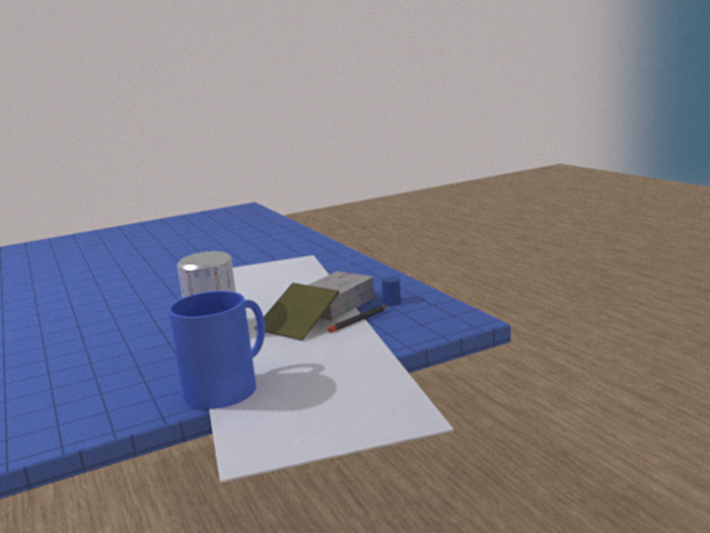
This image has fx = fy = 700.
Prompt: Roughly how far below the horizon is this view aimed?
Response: about 17°

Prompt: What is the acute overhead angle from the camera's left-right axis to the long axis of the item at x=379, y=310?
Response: about 42°

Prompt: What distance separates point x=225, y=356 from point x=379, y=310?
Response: about 30.4 centimetres

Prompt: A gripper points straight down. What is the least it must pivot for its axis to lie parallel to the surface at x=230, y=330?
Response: about 0°

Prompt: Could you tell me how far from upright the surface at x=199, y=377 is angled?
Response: about 0°

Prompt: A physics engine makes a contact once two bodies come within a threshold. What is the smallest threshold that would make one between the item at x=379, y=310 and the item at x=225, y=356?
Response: about 12.2 centimetres

